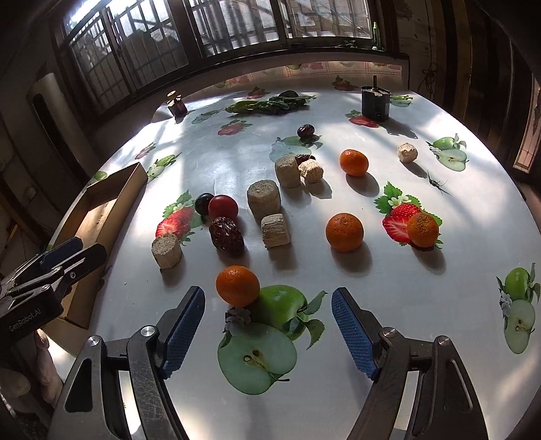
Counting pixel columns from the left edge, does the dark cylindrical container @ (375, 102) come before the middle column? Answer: No.
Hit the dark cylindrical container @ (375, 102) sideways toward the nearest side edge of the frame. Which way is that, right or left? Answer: Right.
